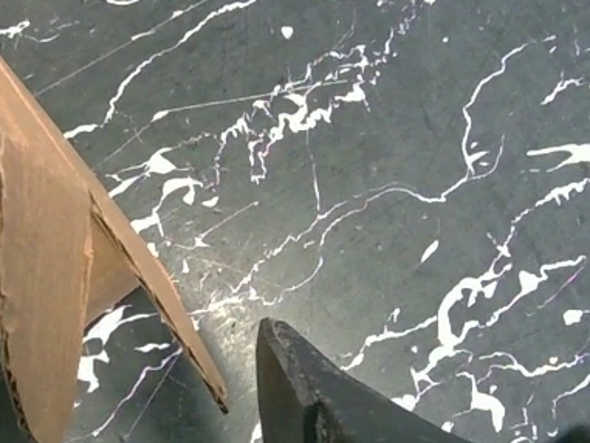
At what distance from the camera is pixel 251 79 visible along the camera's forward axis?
268 millimetres

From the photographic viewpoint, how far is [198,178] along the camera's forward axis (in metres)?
0.26

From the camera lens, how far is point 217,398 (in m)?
0.24

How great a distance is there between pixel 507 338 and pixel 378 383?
52 mm

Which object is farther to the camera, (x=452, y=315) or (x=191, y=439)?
(x=452, y=315)

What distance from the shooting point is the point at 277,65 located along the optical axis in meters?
0.27

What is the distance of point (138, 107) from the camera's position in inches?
10.14

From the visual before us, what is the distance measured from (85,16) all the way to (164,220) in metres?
0.09

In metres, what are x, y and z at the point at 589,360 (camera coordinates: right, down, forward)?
(0.109, 0.053, 0.271)

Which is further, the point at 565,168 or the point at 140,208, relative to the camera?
the point at 565,168

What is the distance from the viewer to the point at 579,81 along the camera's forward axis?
0.29 metres

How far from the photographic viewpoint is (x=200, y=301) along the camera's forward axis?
24.9cm

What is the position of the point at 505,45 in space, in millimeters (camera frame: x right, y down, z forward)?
(82, -70, 289)

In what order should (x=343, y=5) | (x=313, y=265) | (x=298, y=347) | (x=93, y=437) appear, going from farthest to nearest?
(x=343, y=5)
(x=313, y=265)
(x=93, y=437)
(x=298, y=347)

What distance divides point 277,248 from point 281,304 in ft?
0.07

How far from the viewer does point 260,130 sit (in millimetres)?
265

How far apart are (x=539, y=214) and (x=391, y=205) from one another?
5.8 centimetres

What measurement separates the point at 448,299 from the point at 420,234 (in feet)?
0.09

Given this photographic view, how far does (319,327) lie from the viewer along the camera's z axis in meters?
0.26

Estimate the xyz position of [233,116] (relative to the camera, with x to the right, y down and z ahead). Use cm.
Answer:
(-2.5, -4.1, 26.4)

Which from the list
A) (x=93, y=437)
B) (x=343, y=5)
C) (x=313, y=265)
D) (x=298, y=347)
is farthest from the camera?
(x=343, y=5)

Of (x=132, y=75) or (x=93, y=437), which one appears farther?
(x=132, y=75)

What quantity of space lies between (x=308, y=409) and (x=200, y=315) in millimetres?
161
